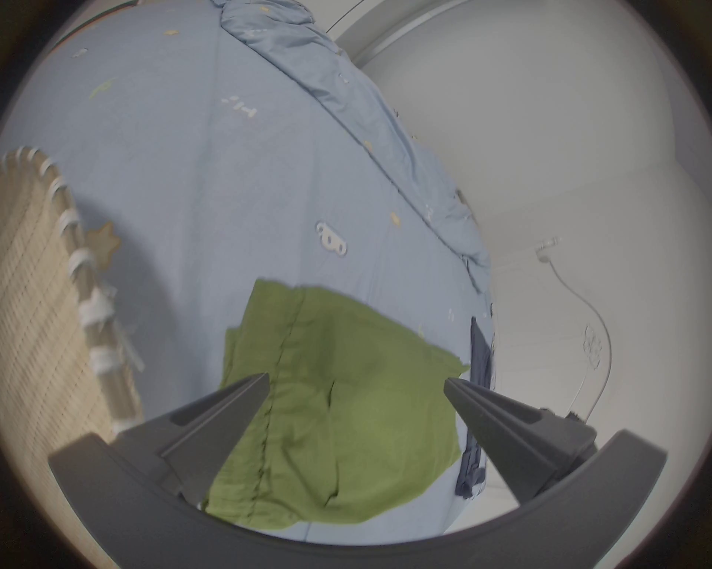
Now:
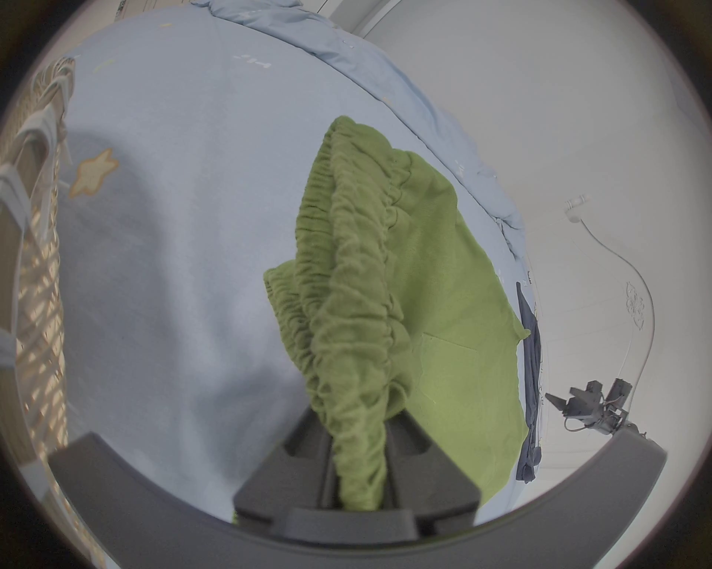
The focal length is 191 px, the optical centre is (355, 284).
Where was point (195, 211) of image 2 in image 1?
[183, 290]
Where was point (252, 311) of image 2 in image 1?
[220, 360]
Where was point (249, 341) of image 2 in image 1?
[218, 377]
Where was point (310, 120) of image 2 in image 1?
[279, 187]
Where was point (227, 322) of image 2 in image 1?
[206, 366]
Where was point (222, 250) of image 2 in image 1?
[202, 320]
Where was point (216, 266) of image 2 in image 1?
[199, 330]
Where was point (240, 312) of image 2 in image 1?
[213, 360]
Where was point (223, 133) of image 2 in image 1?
[202, 213]
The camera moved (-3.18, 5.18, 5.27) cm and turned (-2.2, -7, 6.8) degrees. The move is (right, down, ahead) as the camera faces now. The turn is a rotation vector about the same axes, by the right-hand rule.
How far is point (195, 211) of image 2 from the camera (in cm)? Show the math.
Match in image 1: (183, 290)
Lens distortion: too large to triangulate
Depth by eye ~ 7.7 cm
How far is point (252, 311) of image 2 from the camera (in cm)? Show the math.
Match in image 1: (220, 360)
Lens distortion: too large to triangulate
Depth by eye ~ 8.4 cm
